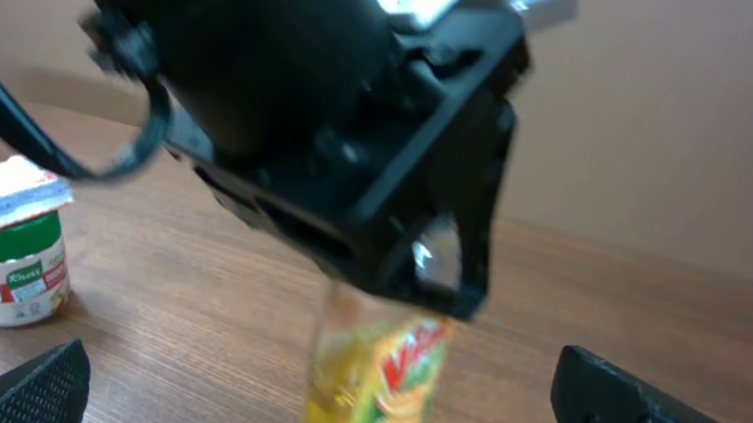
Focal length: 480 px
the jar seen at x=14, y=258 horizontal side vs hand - Left
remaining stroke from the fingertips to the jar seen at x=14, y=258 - 0.21 metres
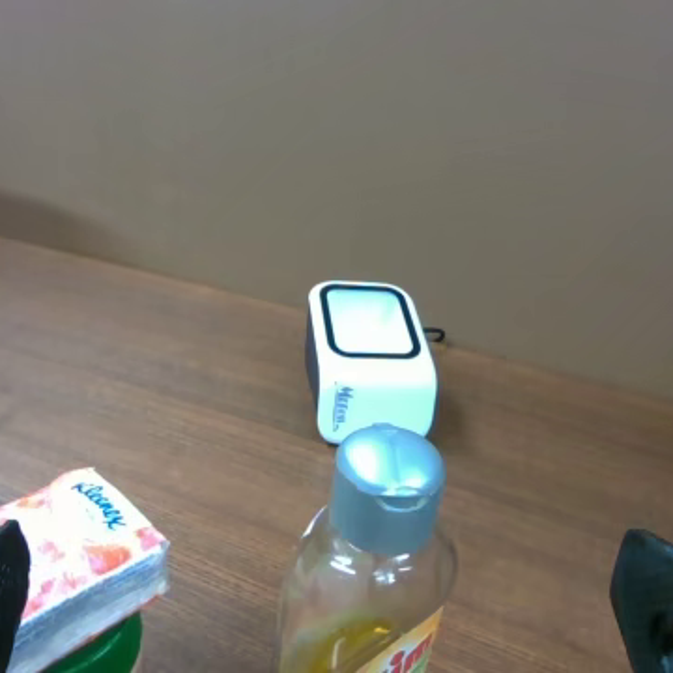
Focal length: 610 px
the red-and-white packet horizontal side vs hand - Left
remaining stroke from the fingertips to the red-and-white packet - 0.08 metres
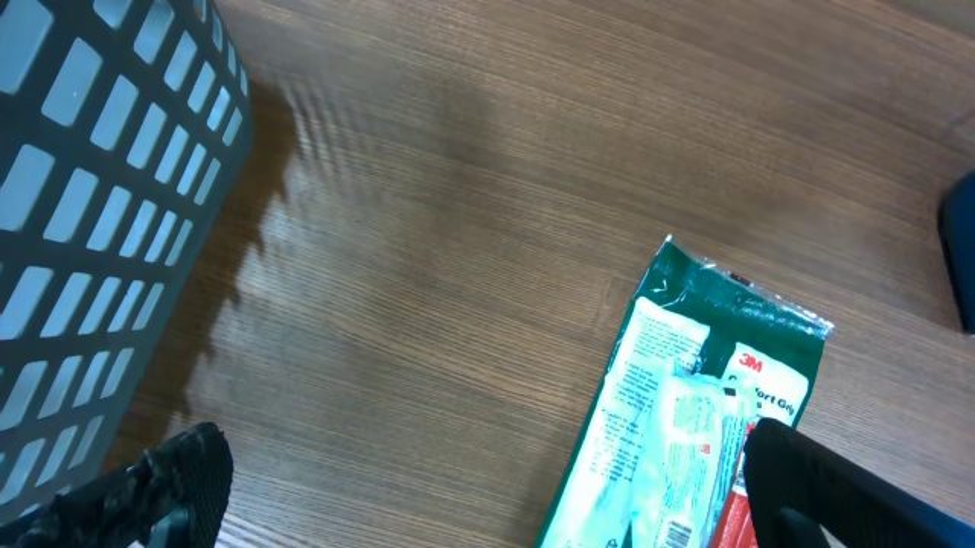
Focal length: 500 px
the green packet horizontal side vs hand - Right
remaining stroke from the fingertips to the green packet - 0.21 metres
